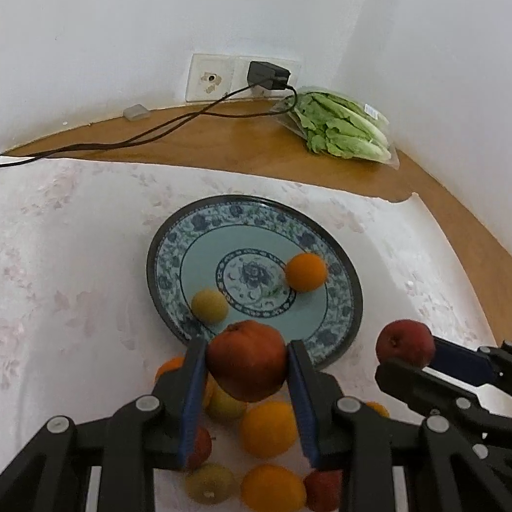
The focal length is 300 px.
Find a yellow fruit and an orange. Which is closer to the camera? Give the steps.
Yellow fruit: at (274, 491), depth ≈ 12.9 cm
Orange: at (307, 269), depth ≈ 23.0 cm
Comparison: 12.9 < 23.0
Closer to the camera: yellow fruit
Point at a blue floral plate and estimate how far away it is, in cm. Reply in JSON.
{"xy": [233, 245], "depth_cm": 25.9}
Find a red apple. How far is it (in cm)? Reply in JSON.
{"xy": [408, 340], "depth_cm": 12.9}
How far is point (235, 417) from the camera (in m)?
0.164
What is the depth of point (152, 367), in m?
0.182
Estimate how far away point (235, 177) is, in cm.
34.1
